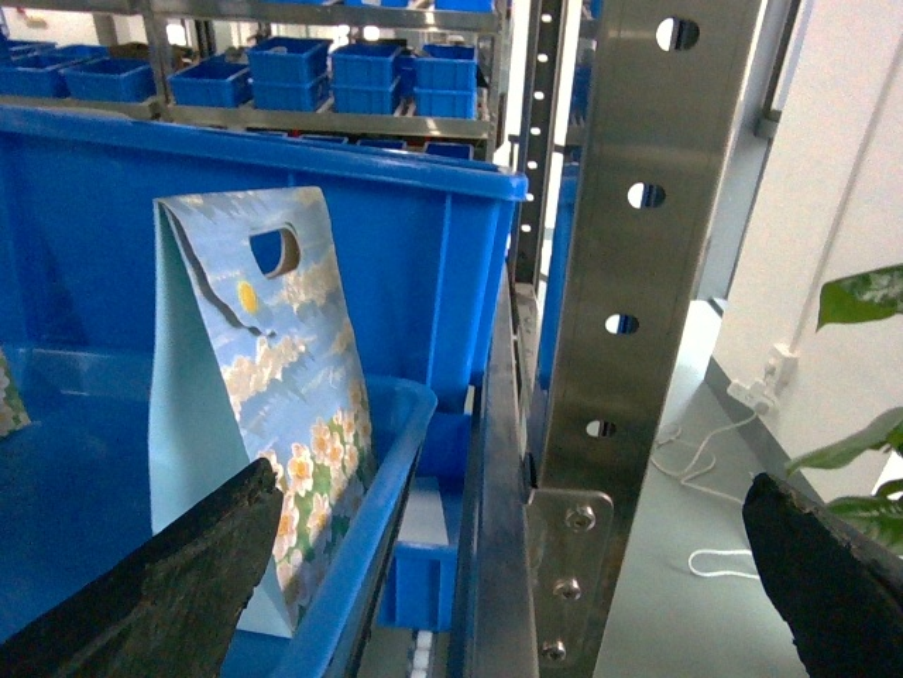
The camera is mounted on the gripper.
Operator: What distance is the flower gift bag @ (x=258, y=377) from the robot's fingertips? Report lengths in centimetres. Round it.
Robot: 12 cm.
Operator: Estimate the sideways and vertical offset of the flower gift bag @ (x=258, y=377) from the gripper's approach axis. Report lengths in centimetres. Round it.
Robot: Left: 8 cm, down: 4 cm.
